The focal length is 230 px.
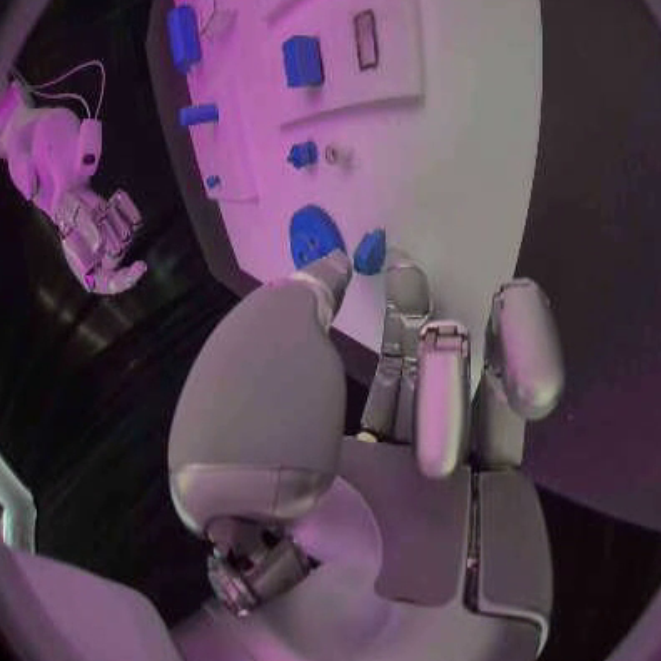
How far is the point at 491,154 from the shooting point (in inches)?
2.93

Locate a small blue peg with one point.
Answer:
(373,251)

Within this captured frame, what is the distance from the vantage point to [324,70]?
0.319ft

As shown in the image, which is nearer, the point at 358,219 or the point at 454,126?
the point at 454,126

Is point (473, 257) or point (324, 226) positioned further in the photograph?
point (324, 226)

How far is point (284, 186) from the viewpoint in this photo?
19.0 cm

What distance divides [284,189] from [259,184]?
0.044 metres

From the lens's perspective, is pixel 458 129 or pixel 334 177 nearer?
pixel 458 129

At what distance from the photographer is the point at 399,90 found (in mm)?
81

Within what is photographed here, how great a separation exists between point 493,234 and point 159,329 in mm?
1547

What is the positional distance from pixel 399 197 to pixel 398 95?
49mm

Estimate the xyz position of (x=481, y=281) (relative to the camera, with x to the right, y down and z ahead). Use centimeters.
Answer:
(8.8, -2.2, 11.4)

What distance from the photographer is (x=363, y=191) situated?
13.8 cm

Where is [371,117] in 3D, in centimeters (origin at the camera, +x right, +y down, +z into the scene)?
(2.1, -9.5, 10.3)

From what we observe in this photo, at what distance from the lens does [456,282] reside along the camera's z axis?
12.7 cm

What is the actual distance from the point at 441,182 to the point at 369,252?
0.054m

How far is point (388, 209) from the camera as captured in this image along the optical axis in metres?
0.133

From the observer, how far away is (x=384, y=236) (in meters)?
0.145
